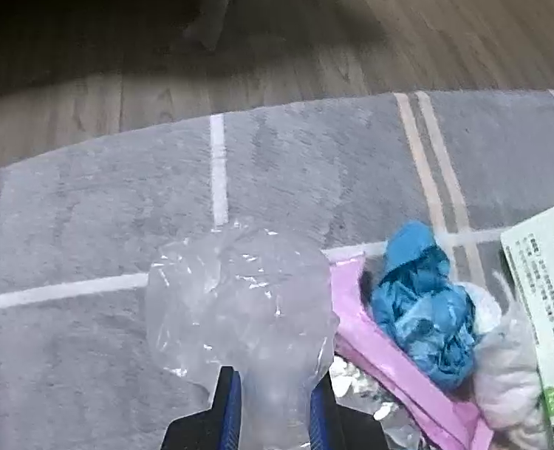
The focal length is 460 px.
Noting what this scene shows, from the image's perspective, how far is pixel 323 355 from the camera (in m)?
0.121

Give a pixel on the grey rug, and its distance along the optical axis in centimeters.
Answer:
(99,342), 20.3 centimeters

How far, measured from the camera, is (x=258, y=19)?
25.94 inches

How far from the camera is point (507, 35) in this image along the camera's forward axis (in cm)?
68.0

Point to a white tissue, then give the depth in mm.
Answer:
[513,372], 178 mm

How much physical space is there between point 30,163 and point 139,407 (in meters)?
0.162

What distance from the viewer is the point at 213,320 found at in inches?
5.11

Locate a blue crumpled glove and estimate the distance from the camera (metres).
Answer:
[424,312], 0.181 metres

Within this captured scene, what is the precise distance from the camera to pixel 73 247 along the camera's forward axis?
0.739ft

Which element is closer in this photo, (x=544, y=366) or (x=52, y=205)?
(x=544, y=366)

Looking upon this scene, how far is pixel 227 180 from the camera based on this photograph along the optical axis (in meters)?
0.245

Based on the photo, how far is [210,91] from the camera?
58.3 centimetres

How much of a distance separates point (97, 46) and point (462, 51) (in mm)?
571

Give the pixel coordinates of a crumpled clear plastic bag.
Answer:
[239, 290]

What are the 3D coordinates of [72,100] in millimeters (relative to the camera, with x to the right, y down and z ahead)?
(-287, -180, 580)

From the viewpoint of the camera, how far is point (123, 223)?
0.763 feet

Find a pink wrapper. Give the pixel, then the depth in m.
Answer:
(394, 364), 0.174 m

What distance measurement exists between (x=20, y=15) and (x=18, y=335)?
74.9 centimetres

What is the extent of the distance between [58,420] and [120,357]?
0.147 feet

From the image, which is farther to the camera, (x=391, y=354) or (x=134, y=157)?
(x=134, y=157)

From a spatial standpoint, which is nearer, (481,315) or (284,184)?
(481,315)

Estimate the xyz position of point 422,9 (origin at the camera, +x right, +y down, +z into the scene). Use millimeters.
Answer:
(248, -375, 693)
